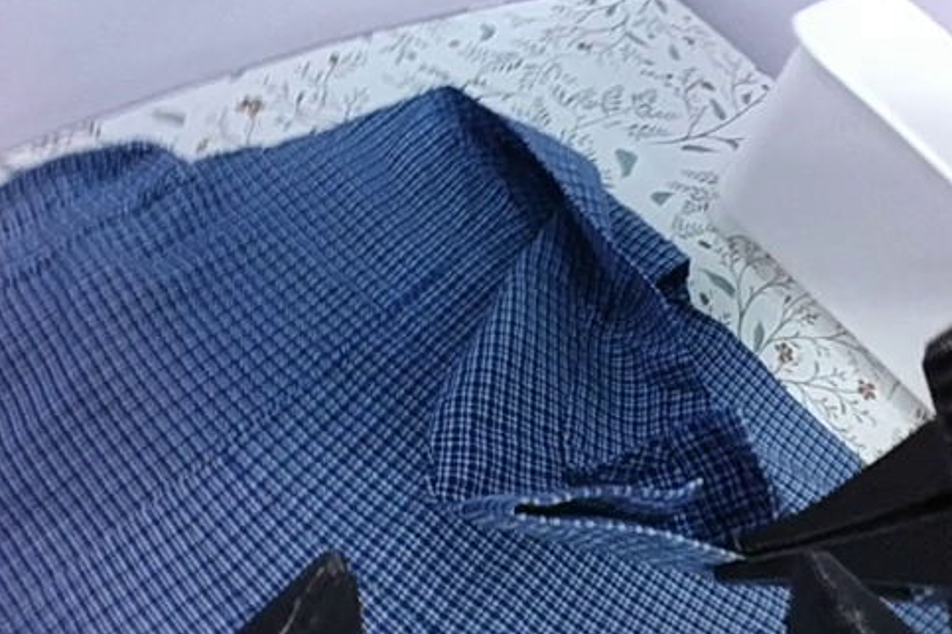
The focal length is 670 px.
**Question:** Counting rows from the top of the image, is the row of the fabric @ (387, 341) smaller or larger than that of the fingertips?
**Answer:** smaller

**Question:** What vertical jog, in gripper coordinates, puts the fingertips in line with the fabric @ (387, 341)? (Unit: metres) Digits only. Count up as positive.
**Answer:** -0.100

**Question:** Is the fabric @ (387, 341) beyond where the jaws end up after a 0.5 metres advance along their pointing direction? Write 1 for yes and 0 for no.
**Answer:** 0

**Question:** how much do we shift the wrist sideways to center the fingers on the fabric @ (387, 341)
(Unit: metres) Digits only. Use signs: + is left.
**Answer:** 0.096

